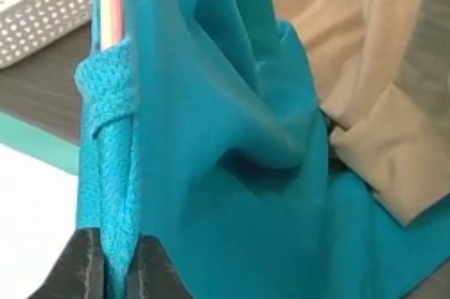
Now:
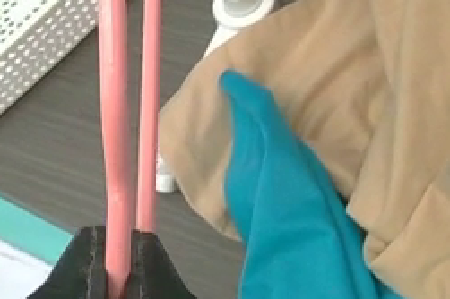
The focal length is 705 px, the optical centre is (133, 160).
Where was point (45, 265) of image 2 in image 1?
[44, 164]
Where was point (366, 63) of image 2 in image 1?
[345, 36]
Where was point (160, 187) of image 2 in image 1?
hidden
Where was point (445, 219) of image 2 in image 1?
[400, 108]
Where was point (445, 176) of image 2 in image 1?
[402, 65]
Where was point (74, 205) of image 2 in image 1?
[78, 124]
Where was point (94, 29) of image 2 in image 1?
hidden
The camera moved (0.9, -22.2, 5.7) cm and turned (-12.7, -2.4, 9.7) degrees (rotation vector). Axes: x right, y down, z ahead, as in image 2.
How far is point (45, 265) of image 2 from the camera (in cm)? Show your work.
Match in image 1: (44, 164)
Lens distortion: small
With the camera's turn undone = (44, 164) rotated by (12.7, 2.4, -9.7) degrees = (61, 19)
Disparity in y = 19 − 265 = -246 px
Pixels from centre = 19 − 160 = -141 px
Depth = (focal length × move down − pixels from centre × move ahead) ÷ disparity = (705 × (-22.2) − (-141) × 5.7) ÷ (-246) = (-15651 − (-803.7)) ÷ (-246) = -14847.3 ÷ (-246) = 60.4 cm
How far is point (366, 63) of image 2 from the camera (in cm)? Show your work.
Match in image 1: (345, 36)
Lens distortion: small
With the camera's turn undone = (345, 36) rotated by (12.7, 2.4, -9.7) degrees = (354, -178)
Disparity in y = -178 − 63 = -241 px
Pixels from centre = -178 − 160 = -338 px
Depth = (focal length × move down − pixels from centre × move ahead) ÷ disparity = (705 × (-22.2) − (-338) × 5.7) ÷ (-241) = (-15651 − (-1926.6)) ÷ (-241) = -13724.4 ÷ (-241) = 56.9 cm
